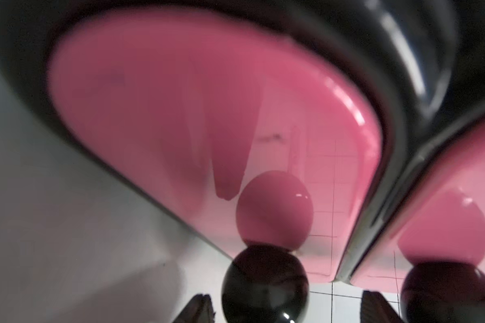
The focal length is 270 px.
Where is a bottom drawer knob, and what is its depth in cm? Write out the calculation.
Location: (265, 294)
Endpoints: (221, 289), (307, 303)
Size in pixels = sqrt((307 - 221)^2 + (303 - 289)^2) = 87 px
Real size ≈ 2.8 cm
Distance from the camera = focal length * real size / size in pixels = 270 * 2.8 / 87 = 8.7 cm
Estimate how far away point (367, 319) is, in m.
0.086
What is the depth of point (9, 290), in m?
0.043
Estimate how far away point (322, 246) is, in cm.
9.1
